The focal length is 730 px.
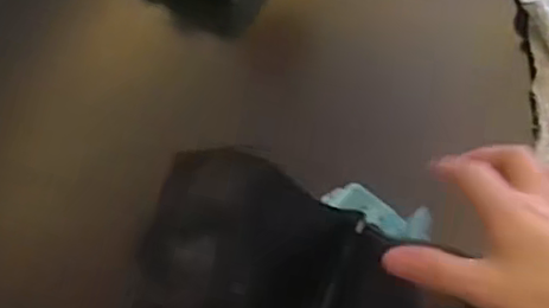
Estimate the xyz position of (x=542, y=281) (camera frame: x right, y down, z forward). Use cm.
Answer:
(11.3, 5.3, 31.5)

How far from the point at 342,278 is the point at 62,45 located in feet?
4.506

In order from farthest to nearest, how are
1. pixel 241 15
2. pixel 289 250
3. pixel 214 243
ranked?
pixel 241 15 → pixel 289 250 → pixel 214 243

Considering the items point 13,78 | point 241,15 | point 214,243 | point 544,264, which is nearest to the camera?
point 544,264

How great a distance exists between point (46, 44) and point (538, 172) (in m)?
1.465

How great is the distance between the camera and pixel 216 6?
0.776 meters

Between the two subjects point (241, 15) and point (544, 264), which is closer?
point (544, 264)

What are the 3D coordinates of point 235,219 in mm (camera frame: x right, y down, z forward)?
(-23, 37, 419)

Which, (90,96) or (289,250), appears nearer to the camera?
(289,250)

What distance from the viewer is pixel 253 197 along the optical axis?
42.9cm

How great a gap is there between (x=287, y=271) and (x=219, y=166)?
0.083 metres

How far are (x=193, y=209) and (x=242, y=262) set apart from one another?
0.043 meters

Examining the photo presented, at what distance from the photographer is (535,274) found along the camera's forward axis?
318 mm

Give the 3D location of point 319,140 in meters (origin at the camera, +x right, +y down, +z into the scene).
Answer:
(0.115, -0.036, 1.895)

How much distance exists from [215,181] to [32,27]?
1.290 meters

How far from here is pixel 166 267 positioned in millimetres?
410

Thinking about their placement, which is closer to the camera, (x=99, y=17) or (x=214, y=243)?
(x=214, y=243)

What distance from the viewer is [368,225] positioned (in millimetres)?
505

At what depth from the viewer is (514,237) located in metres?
0.331

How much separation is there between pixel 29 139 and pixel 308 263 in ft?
4.458

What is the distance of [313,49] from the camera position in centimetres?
186.8

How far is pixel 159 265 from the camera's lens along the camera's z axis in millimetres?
410

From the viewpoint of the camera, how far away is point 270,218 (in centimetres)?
44.1
